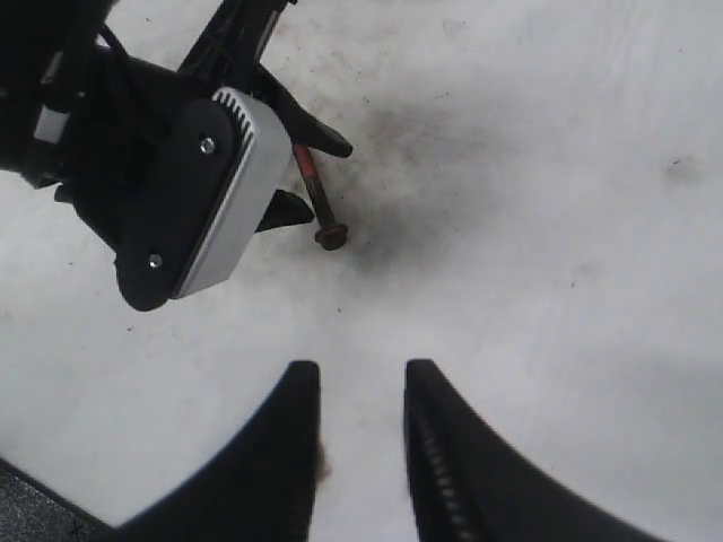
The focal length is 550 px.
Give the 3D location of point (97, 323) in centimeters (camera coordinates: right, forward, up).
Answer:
(-19.0, 40.1, -5.6)

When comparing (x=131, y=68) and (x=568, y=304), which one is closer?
(x=131, y=68)

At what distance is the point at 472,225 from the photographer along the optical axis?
310mm

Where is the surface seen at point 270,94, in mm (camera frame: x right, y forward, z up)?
(-42, 251, 68)

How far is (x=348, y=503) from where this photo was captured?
0.312 m

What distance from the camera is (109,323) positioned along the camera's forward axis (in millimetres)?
397

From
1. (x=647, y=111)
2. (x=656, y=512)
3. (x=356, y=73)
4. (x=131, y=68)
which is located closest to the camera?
(x=131, y=68)

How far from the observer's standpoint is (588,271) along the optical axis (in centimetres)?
28.3

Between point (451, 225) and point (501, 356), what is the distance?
0.251 feet

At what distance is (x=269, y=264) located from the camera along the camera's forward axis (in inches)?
14.01

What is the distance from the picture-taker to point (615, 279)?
10.96 inches

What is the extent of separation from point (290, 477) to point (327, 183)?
283 millimetres

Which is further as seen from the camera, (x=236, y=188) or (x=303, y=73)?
(x=303, y=73)

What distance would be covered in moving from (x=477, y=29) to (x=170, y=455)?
327 millimetres

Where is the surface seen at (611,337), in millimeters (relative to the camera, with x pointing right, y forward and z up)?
(123, 275, -45)

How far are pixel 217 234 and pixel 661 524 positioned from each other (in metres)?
0.238

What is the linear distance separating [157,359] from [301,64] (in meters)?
0.221

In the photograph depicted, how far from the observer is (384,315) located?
12.64 inches

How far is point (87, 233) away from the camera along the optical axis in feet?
1.376

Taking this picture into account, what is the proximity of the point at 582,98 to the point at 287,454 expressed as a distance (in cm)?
27.6

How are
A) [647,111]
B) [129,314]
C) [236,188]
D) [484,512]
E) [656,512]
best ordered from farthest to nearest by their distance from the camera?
[129,314], [647,111], [656,512], [236,188], [484,512]

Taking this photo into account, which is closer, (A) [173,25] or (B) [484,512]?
(B) [484,512]

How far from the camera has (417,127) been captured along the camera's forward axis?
0.332 m
